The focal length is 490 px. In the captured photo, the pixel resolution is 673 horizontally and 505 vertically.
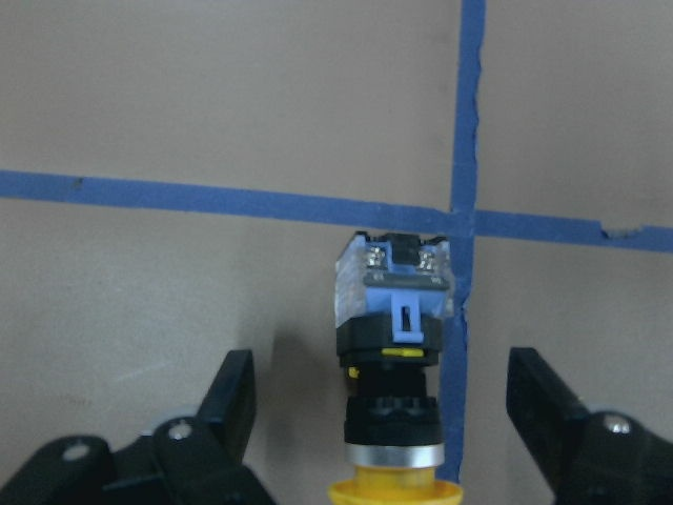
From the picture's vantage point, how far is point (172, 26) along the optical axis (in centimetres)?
18.6

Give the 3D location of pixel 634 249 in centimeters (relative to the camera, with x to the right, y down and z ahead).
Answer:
(11.2, 0.0, 18.9)

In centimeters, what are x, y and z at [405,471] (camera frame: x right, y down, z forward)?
(1.7, 6.3, 13.9)

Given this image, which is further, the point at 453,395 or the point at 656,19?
the point at 656,19

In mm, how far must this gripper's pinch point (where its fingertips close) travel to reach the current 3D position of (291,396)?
36

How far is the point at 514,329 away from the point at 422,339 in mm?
58

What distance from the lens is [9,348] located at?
0.17 meters

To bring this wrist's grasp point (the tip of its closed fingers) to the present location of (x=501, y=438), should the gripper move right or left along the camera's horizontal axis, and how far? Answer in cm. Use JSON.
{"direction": "right", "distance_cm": 4.5}

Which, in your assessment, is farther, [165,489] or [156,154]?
[156,154]

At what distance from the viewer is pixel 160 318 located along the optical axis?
6.85 inches

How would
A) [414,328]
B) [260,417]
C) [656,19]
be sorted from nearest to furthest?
[414,328] < [260,417] < [656,19]

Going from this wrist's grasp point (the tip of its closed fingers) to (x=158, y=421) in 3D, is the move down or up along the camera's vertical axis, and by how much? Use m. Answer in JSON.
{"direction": "down", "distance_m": 0.020}

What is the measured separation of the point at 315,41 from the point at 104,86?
0.08m

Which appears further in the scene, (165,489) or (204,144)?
(204,144)

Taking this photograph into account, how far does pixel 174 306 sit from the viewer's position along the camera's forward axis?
17.5 cm

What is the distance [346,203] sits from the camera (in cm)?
18.3

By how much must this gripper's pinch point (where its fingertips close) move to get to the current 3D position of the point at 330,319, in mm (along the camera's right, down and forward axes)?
(-17, -14, 19)

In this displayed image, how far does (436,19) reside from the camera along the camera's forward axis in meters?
0.19

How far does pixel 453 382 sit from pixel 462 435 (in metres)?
0.02

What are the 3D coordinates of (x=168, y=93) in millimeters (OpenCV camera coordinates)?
(-66, -59, 183)

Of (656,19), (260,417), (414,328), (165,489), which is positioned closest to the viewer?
(165,489)

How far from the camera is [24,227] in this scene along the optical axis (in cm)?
17.4

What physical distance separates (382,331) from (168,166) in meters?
0.10

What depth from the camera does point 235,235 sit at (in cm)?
17.9

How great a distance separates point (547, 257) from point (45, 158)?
0.19 metres

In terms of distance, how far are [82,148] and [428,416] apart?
0.497 ft

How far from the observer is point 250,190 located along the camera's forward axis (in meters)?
0.18
